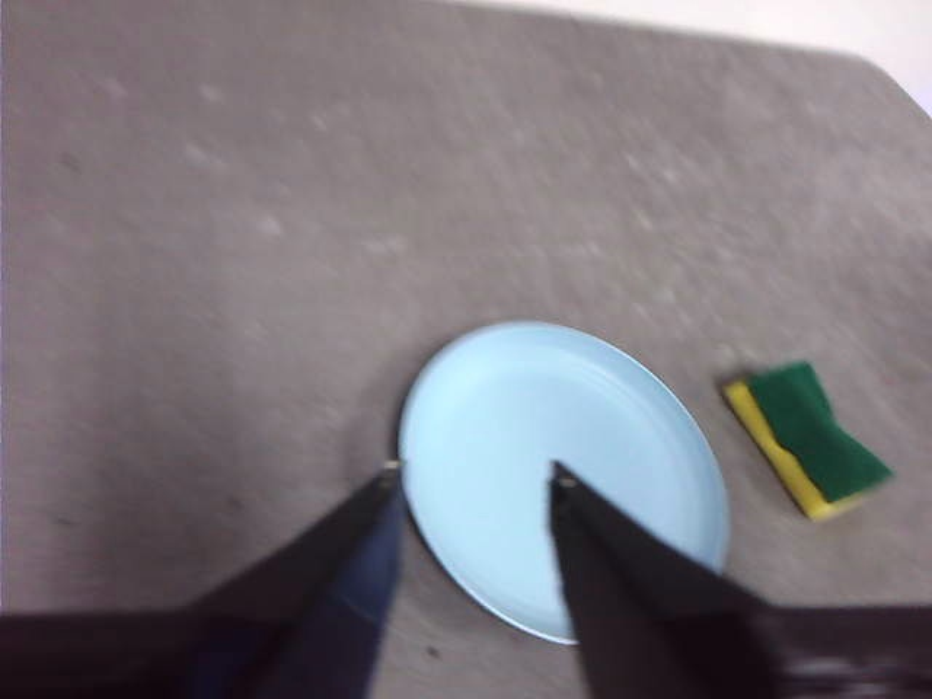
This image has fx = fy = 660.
Is the sponge's width under 100 mm? Answer: yes
Give the depth of the sponge relative to the camera. Roughly is fine. Answer: The camera depth at the sponge is 470 mm.
The plate at (519, 396) is how far from the sponge at (781, 407)? Roughly is fine. Answer: The vector from the sponge at (781, 407) to the plate at (519, 396) has a length of 193 mm.
I want to know how far the plate is from the camera. Roughly is fine. Answer: The plate has a depth from the camera of 426 mm.
